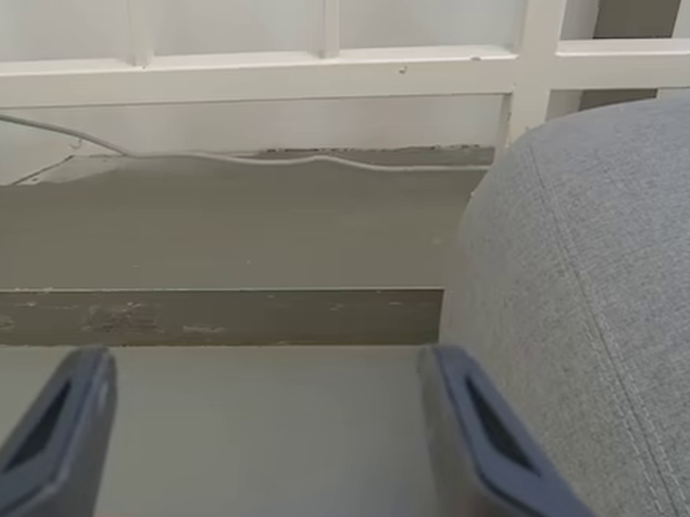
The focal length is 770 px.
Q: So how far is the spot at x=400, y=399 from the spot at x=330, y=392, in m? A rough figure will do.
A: About 0.07 m.
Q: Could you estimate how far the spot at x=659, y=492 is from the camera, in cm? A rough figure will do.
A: 27 cm.
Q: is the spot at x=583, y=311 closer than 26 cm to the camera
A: no
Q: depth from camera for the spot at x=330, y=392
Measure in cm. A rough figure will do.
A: 75 cm.
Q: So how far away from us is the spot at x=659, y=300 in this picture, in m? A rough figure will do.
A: 0.34 m from the camera.
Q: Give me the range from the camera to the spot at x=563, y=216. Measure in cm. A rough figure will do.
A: Approximately 42 cm.
